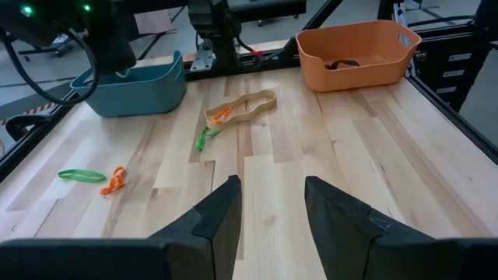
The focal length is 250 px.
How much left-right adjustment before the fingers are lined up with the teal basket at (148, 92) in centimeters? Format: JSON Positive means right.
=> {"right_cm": -20.1}
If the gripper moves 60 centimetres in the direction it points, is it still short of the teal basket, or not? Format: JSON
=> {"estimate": false}
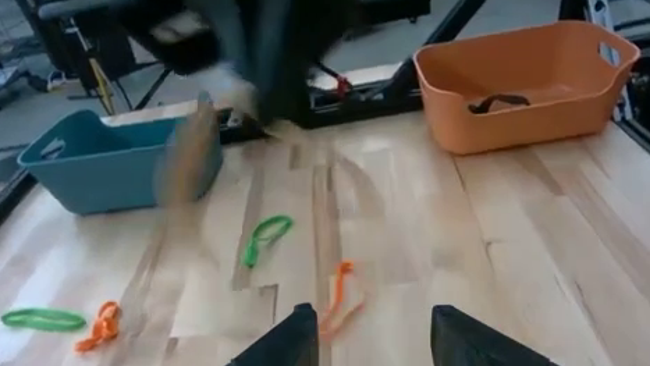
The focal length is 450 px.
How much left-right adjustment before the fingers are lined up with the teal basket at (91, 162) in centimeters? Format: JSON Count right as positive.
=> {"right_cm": -26.2}
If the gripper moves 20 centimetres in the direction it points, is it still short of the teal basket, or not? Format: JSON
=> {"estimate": true}
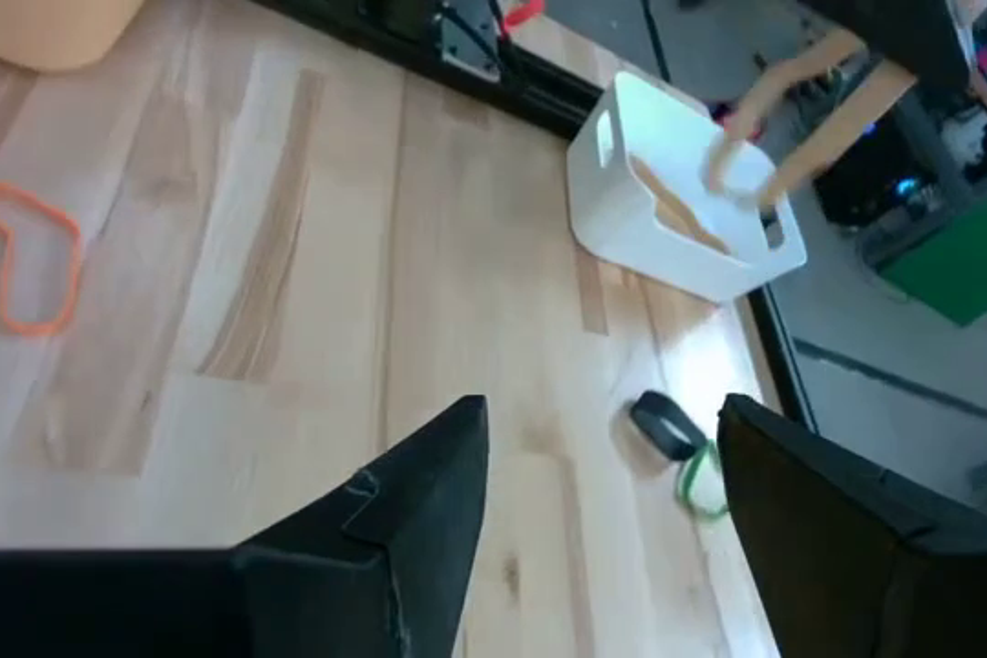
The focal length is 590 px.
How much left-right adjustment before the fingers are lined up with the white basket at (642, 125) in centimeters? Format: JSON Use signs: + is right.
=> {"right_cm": 5.9}
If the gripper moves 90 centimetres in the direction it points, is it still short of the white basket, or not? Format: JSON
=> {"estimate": false}
